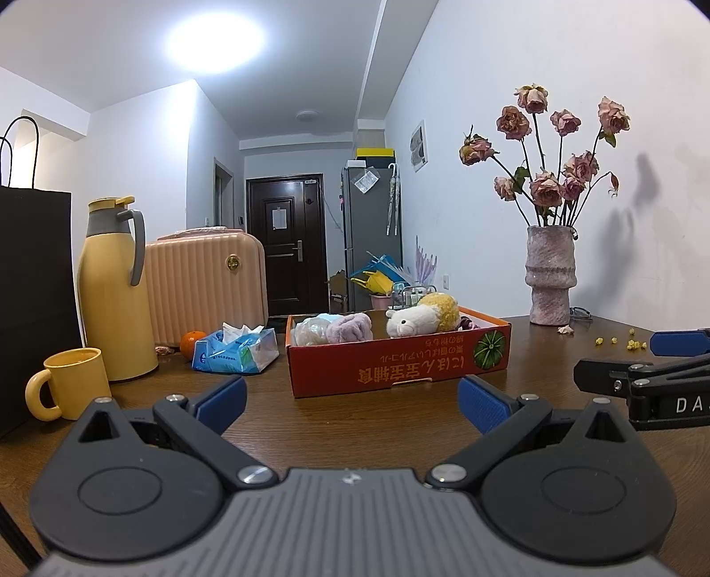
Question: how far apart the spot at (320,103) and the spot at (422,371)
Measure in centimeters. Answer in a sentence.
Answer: The spot at (320,103) and the spot at (422,371) are 377.2 cm apart.

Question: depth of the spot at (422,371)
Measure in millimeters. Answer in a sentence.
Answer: In camera coordinates, the spot at (422,371) has a depth of 436 mm.

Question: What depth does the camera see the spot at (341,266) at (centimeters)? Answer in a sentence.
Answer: The distance between the lens and the spot at (341,266) is 485.9 cm.

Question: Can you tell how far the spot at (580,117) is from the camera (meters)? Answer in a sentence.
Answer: Seen from the camera, the spot at (580,117) lies at a depth of 0.690 m.

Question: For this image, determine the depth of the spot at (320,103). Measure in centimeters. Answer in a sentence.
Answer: From where the picture was taken, the spot at (320,103) is about 336.7 cm away.

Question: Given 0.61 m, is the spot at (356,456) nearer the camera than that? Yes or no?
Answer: Yes.

